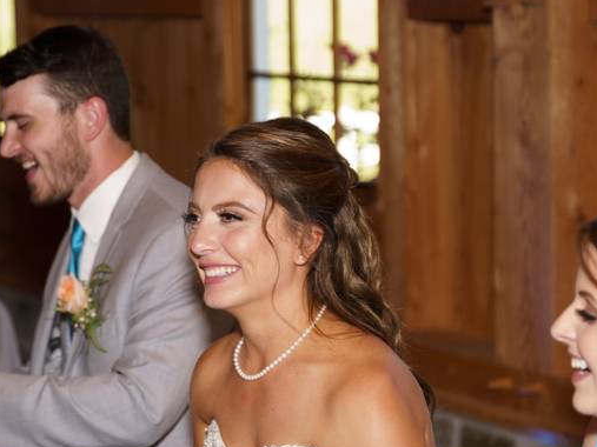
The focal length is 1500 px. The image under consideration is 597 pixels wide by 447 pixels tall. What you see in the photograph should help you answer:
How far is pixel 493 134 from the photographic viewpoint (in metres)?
4.43

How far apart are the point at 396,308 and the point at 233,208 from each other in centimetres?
36

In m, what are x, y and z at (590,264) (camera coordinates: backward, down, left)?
(-2.11, 0.06, -0.40)

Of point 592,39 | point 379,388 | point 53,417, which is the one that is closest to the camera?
point 379,388

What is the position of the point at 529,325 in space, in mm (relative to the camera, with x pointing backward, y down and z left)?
(-4302, 288, -651)

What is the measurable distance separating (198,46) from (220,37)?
29 cm

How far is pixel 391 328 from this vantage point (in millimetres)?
2580

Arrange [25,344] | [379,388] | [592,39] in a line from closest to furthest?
[379,388] < [592,39] < [25,344]

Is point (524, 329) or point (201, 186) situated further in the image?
point (524, 329)

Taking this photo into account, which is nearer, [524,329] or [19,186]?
[524,329]

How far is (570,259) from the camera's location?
4251mm

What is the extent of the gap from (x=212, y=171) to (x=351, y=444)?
0.52 m

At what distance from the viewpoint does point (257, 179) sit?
2503 mm

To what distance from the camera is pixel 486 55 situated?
4647 millimetres

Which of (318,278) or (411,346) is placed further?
(411,346)

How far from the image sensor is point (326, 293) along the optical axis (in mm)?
2568

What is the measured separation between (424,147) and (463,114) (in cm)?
16

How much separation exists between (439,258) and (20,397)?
2126mm

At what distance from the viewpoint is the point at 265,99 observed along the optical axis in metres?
5.67

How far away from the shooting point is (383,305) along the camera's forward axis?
2590 millimetres

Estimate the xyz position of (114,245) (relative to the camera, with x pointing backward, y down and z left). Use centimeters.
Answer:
(-324, 5, 40)

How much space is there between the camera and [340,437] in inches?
94.1

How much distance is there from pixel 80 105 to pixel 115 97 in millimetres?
88
